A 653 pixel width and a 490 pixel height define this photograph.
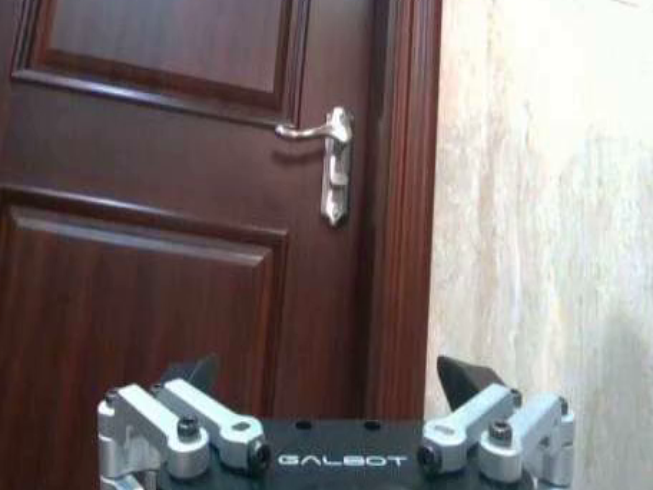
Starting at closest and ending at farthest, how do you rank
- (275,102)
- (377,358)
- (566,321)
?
(377,358) → (566,321) → (275,102)

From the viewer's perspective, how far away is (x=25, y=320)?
2.172ft

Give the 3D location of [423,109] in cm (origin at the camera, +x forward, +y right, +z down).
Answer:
(66.9, 13.9, -14.8)

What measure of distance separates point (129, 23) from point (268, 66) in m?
0.233

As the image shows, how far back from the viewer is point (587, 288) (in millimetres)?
703

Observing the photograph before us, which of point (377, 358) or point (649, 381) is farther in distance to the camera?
point (649, 381)

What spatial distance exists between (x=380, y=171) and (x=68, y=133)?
48.5cm

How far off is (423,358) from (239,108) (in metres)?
0.408

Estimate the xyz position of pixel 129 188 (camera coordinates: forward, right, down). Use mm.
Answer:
(705, -307, -67)

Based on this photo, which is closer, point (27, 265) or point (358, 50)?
point (27, 265)

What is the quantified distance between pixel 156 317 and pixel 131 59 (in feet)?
1.032

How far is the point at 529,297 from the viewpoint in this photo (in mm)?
685

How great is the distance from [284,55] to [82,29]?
0.328 meters

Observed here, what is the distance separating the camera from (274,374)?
0.718 m

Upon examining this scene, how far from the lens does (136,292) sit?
0.693 m

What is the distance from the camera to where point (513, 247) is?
69.0cm

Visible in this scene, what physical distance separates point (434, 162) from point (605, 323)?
31.0 centimetres

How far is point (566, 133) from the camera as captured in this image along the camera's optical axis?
2.384 ft

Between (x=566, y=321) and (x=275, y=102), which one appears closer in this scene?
(x=566, y=321)

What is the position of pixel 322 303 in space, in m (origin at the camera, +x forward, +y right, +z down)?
(0.741, -0.006, 0.067)

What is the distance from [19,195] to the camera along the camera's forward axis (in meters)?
0.675

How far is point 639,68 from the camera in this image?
764 mm

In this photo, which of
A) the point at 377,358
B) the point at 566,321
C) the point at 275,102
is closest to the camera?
the point at 377,358
